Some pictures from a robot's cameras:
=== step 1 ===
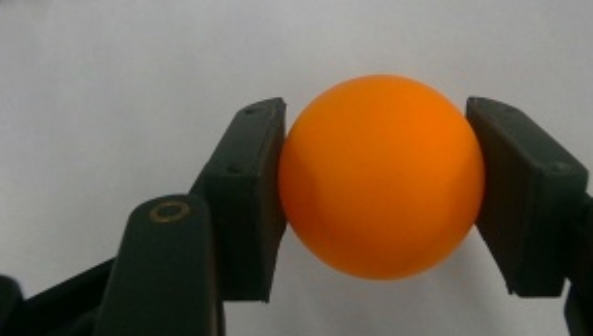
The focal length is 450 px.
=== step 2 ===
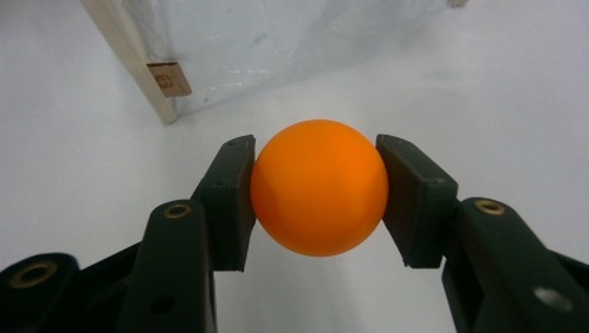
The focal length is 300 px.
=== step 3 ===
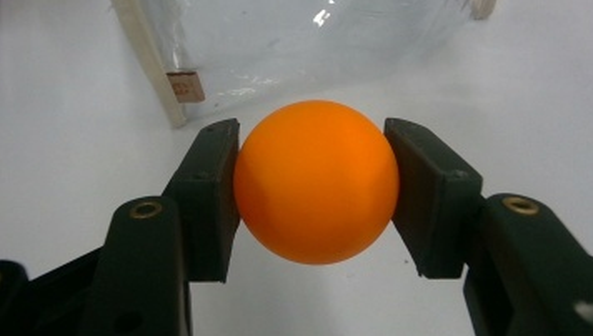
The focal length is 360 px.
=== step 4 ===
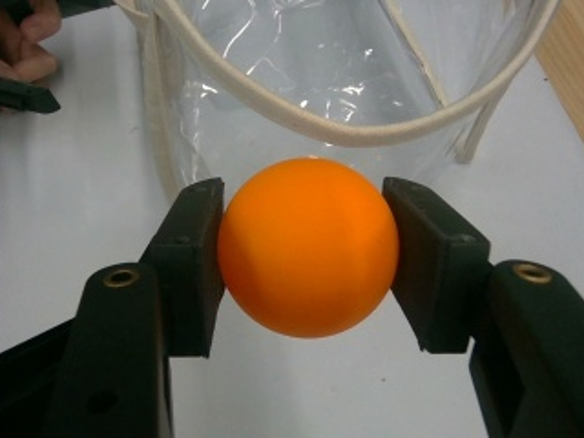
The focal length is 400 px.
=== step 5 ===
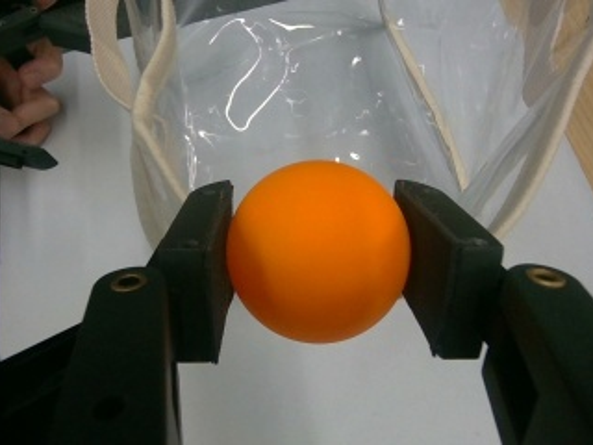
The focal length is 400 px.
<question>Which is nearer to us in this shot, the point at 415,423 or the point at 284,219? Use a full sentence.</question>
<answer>When the point at 415,423 and the point at 284,219 are compared by distance to the camera, the closer is the point at 284,219.</answer>
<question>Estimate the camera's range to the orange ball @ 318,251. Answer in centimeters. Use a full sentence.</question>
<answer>The distance between the lens and the orange ball @ 318,251 is 8.5 cm.</answer>
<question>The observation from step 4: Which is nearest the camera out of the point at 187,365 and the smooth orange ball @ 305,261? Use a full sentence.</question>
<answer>Of the smooth orange ball @ 305,261 and the point at 187,365, the one nearer the lens is the smooth orange ball @ 305,261.</answer>
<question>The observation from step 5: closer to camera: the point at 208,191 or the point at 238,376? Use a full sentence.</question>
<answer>Between the point at 208,191 and the point at 238,376, the one that comes first in depth is the point at 208,191.</answer>
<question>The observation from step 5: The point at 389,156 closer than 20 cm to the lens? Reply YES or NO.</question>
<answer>NO.</answer>
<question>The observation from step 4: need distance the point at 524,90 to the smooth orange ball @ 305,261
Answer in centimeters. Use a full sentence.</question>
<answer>The Euclidean distance from the point at 524,90 to the smooth orange ball @ 305,261 measures 35.5 cm.</answer>
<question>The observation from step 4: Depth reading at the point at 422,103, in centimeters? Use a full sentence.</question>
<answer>Seen from the camera, the point at 422,103 lies at a depth of 35.2 cm.</answer>
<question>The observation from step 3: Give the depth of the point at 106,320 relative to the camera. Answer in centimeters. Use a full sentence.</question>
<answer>The point at 106,320 has a depth from the camera of 4.9 cm.</answer>
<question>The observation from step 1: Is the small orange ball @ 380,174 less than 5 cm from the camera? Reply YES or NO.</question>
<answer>NO.</answer>
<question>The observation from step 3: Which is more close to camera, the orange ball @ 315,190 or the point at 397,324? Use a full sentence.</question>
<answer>Of the point at 397,324 and the orange ball @ 315,190, the one nearer the lens is the orange ball @ 315,190.</answer>
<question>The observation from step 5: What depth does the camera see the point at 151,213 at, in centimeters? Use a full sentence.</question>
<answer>From where the picture was taken, the point at 151,213 is about 18.8 cm away.</answer>
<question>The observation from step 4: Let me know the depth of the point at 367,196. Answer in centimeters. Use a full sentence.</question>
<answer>From where the picture was taken, the point at 367,196 is about 9.3 cm away.</answer>
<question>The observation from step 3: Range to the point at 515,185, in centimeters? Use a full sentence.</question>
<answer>Measured from the camera, the point at 515,185 is 23.8 cm away.</answer>
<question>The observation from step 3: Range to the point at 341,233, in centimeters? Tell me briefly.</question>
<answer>The depth of the point at 341,233 is 8.6 cm.</answer>
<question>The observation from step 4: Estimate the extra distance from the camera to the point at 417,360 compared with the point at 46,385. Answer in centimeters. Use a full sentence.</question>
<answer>The point at 417,360 is farther from the camera than the point at 46,385 by 22.3 cm.</answer>
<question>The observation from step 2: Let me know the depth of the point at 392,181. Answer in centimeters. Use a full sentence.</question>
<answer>The photo places the point at 392,181 at a depth of 9.2 cm.</answer>
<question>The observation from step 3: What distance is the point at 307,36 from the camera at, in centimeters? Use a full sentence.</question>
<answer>The distance between the camera and the point at 307,36 comes out to 27.1 cm.</answer>
